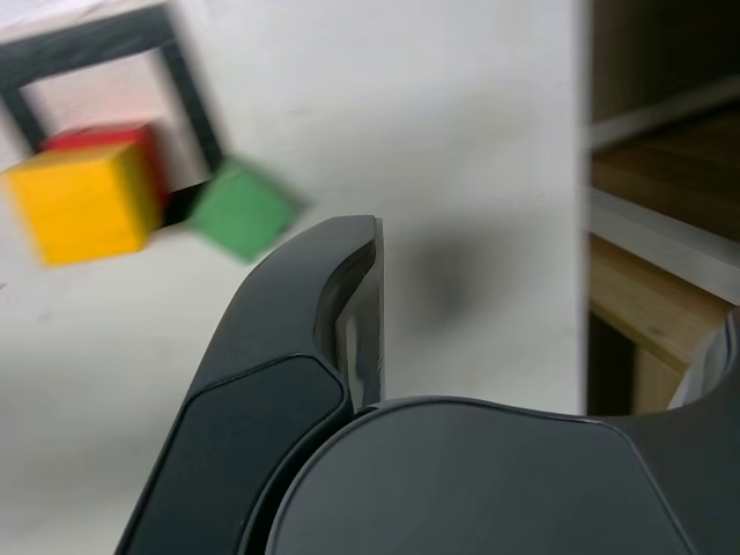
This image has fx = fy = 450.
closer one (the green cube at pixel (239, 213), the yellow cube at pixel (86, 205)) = yellow cube
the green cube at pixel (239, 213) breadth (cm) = 4.6
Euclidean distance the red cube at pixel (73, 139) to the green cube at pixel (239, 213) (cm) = 8.3
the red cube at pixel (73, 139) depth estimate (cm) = 21.2
